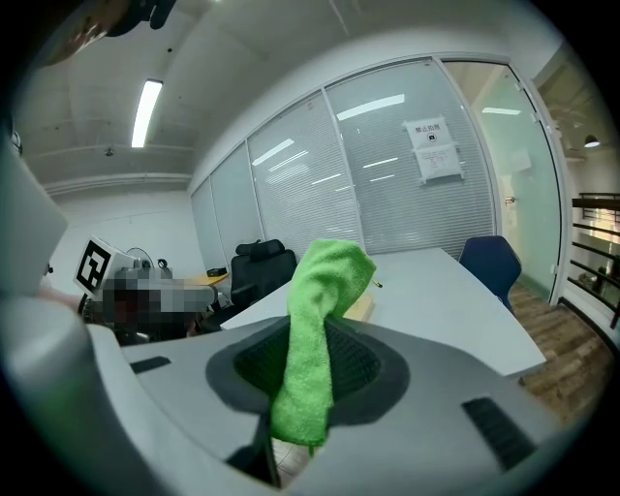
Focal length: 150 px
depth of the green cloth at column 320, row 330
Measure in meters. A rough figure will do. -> 0.10 m.
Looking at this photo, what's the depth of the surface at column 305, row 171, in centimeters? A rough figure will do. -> 127 cm.
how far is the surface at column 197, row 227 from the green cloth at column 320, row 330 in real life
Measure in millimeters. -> 3631 mm.
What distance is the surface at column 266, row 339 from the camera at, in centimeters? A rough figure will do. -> 7 cm.
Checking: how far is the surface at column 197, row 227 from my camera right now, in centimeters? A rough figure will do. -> 272 cm.
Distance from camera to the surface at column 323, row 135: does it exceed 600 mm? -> Yes.
